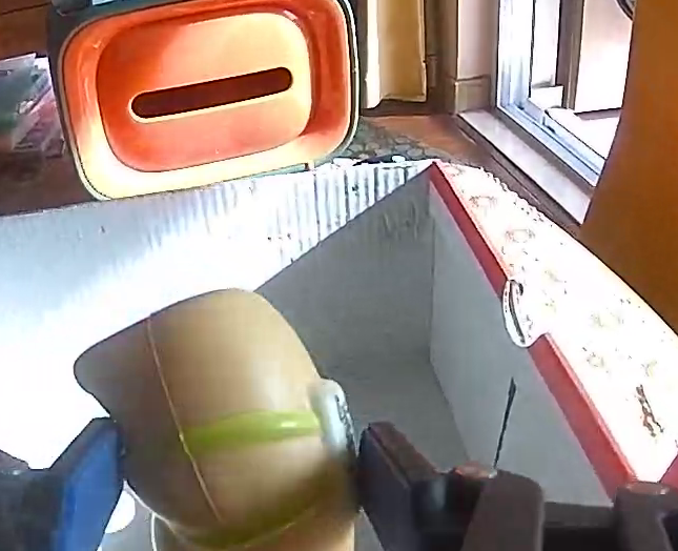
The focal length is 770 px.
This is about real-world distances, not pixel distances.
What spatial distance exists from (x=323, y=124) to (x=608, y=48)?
4.791 feet

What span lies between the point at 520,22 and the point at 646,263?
117.8 centimetres

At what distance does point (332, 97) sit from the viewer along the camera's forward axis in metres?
0.51

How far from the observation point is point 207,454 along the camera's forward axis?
128 mm

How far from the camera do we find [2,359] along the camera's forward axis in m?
0.34

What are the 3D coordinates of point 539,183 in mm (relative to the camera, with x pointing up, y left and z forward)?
(177, -397, 1503)

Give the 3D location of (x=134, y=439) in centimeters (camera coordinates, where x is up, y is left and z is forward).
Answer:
(-2.9, 3.5, 13.2)

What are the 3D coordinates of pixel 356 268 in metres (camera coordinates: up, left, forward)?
(0.003, -0.008, 0.350)

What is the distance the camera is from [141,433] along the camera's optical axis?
5.17 inches

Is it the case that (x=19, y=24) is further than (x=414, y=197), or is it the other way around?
(x=19, y=24)

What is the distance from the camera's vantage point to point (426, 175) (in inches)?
12.93

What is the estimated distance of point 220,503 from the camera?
4.98 inches

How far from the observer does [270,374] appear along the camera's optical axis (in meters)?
0.14

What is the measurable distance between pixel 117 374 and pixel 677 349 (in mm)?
334

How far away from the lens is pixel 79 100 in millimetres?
440

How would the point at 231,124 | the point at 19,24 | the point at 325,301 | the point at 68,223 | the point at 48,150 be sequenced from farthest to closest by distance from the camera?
the point at 19,24, the point at 48,150, the point at 231,124, the point at 325,301, the point at 68,223

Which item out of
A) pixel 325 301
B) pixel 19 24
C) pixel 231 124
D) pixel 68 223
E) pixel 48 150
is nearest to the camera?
pixel 68 223

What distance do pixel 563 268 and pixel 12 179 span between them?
40.9 centimetres

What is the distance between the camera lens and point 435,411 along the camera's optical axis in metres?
0.36

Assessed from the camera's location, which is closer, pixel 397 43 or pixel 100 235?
pixel 100 235

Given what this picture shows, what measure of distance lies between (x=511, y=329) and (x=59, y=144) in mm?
463

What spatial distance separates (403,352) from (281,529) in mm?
255

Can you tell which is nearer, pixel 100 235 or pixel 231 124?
pixel 100 235
